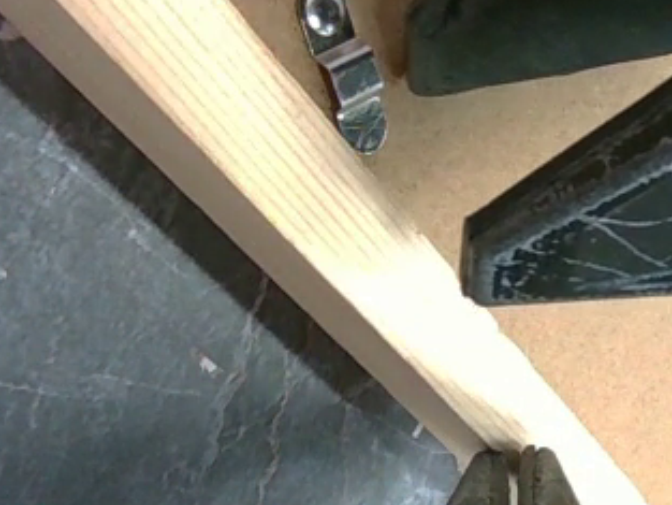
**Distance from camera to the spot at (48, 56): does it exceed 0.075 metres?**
Yes.

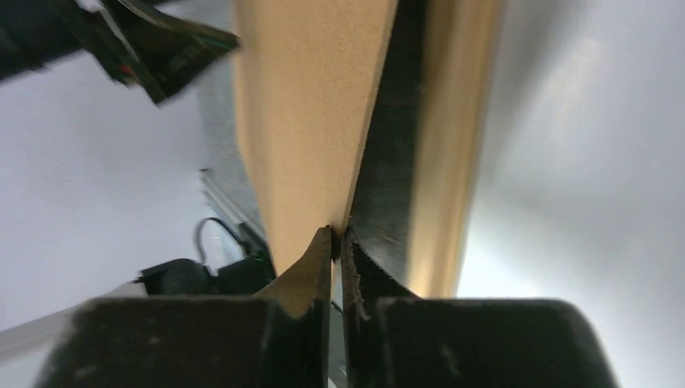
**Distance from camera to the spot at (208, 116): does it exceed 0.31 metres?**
Yes.

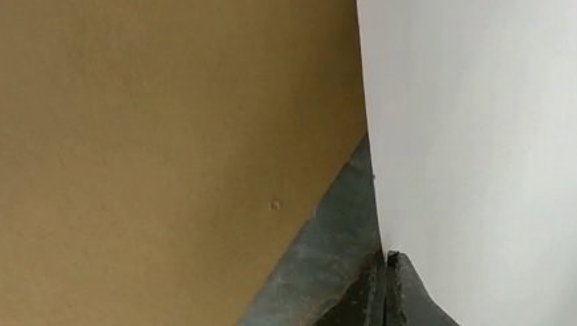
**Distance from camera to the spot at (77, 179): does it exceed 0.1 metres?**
Yes.

